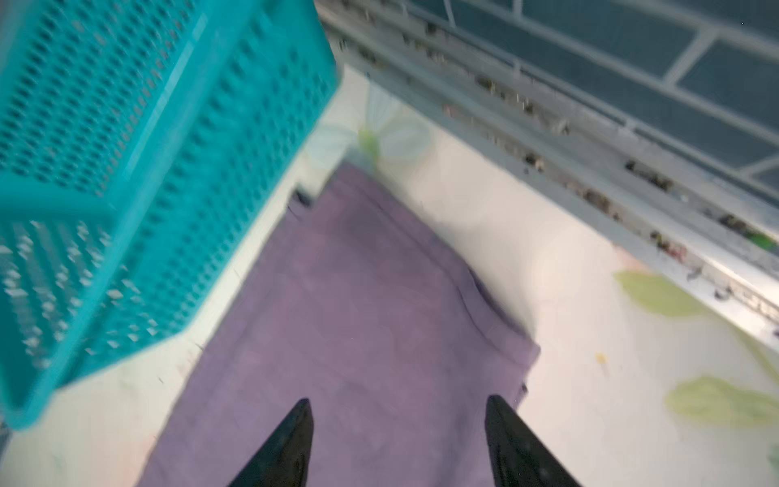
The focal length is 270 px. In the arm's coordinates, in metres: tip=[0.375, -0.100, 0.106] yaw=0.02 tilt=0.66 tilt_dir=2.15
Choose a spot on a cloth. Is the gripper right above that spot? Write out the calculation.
Cloth: at (363, 323)
Going straight down, the gripper lands at: (448, 343)
Gap right in the image ≈ -0.064 m
Gap up in the image ≈ 0.008 m
Image right, in the arm's axes = (cos(yaw), sin(yaw)) = (cos(0.02), sin(0.02)) = (1.000, 0.020)
Image up, in the arm's axes = (-sin(yaw), cos(yaw)) = (-0.020, 1.000)
Move = gap right × image right + gap up × image up = -0.064 × (1.000, 0.020) + 0.008 × (-0.020, 1.000) = (-0.064, 0.007) m
Goal = tip + move = (0.375, -0.100) + (-0.064, 0.007) = (0.311, -0.093) m
Length of the move = √((-0.064)² + 0.007²) = 0.064 m
Lined up (within 0.02 m)? 0.064 ≥ 0.02, so no
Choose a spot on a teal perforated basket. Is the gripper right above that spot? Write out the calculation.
Teal perforated basket: at (163, 102)
Going straight down, the gripper lands at: (448, 343)
Gap right in the image ≈ -0.309 m
Gap up in the image ≈ 0.219 m
Image right, in the arm's axes = (cos(yaw), sin(yaw)) = (cos(0.02), sin(0.02)) = (1.000, 0.020)
Image up, in the arm's axes = (-sin(yaw), cos(yaw)) = (-0.020, 1.000)
Move = gap right × image right + gap up × image up = -0.309 × (1.000, 0.020) + 0.219 × (-0.020, 1.000) = (-0.313, 0.213) m
Goal = tip + move = (0.375, -0.100) + (-0.313, 0.213) = (0.062, 0.113) m
Length of the move = √((-0.313)² + 0.213²) = 0.379 m
Lined up (within 0.02 m)? 0.379 ≥ 0.02, so no
